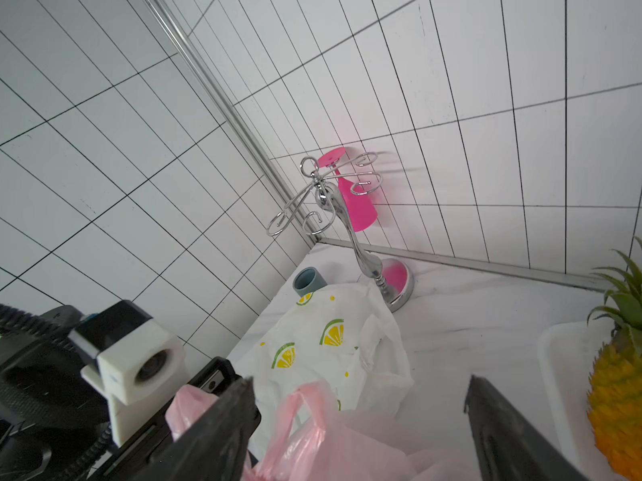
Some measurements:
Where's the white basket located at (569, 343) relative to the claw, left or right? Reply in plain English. The white basket located at (569, 343) lies to the gripper's right.
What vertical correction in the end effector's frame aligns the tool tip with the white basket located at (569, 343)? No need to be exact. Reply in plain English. The up/down offset of the white basket located at (569, 343) from the tool axis, in gripper coordinates, is 0.17 m down.
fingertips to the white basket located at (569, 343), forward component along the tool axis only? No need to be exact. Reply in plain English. In the pointing direction, the distance still to close between the jaws and the white basket located at (569, 343) is 0.18 m.
